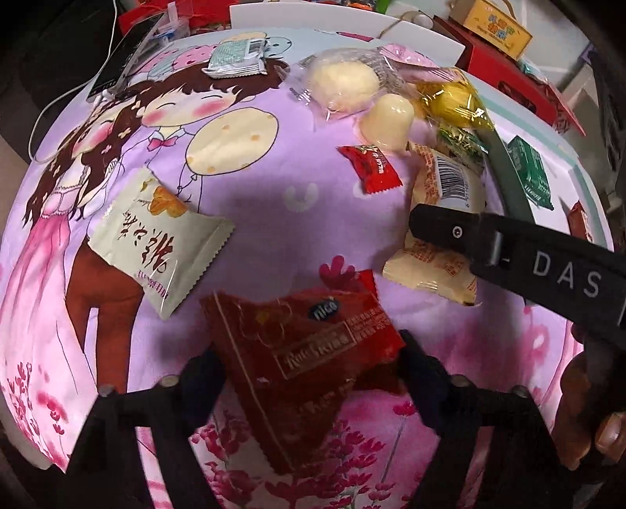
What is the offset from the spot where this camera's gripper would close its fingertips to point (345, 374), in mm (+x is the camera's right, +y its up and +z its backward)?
(13, -5, 45)

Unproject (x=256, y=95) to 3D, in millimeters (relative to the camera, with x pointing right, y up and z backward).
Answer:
(-46, 143, -157)

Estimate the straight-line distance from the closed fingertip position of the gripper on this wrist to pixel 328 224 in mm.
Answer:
61

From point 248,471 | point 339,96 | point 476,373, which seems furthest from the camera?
point 339,96

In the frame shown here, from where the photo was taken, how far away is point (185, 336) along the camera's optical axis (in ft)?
0.367

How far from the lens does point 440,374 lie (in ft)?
0.240

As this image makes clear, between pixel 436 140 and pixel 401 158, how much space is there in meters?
0.036

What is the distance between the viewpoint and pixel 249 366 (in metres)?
0.079

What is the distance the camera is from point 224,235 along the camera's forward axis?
12.6 centimetres

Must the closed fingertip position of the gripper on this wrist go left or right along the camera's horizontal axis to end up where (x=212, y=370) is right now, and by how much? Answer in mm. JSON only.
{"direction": "left", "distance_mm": 40}

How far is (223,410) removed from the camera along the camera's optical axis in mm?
104

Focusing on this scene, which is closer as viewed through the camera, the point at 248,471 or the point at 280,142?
the point at 248,471

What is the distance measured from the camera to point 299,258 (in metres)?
0.129

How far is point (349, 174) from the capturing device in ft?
0.476

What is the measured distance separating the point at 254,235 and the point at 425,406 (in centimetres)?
11.6

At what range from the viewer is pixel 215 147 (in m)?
0.138

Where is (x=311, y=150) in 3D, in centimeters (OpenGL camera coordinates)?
(-0.1, 7.9, -14.6)

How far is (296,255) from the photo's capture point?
0.424ft

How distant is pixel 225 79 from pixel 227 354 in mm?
229

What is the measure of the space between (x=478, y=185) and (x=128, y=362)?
0.235 metres

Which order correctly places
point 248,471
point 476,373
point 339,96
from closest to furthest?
point 248,471, point 476,373, point 339,96

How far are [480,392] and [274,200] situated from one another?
0.451 ft

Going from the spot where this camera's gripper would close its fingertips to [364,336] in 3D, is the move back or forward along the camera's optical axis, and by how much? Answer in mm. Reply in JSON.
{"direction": "back", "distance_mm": 39}

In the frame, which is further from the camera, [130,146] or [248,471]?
[130,146]

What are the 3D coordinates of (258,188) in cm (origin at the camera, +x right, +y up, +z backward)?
(-3.2, 4.9, -13.6)

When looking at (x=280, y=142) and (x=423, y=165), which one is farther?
(x=280, y=142)

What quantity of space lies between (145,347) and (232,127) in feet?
0.510
